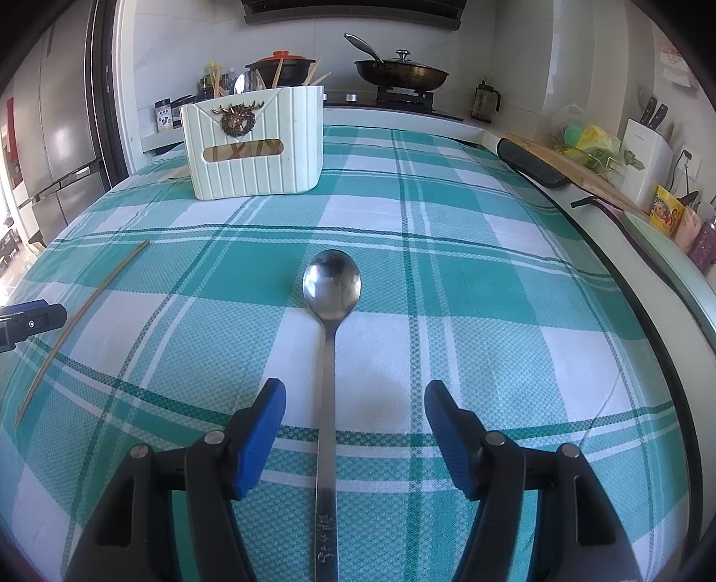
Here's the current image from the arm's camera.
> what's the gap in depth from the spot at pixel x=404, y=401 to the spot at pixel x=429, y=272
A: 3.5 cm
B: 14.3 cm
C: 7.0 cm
C: 7.0 cm
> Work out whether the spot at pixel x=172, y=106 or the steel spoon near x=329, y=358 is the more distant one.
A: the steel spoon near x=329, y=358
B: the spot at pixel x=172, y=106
B: the spot at pixel x=172, y=106
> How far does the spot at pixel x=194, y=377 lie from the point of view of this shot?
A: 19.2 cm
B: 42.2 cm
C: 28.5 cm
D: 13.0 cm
D: 13.0 cm
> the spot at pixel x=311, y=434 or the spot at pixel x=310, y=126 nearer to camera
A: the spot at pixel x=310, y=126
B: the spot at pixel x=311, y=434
B: the spot at pixel x=311, y=434
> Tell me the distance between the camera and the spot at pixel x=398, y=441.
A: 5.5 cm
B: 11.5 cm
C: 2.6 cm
B: 11.5 cm
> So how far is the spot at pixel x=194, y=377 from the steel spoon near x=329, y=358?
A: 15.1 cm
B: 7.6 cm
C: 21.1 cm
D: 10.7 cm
B: 7.6 cm
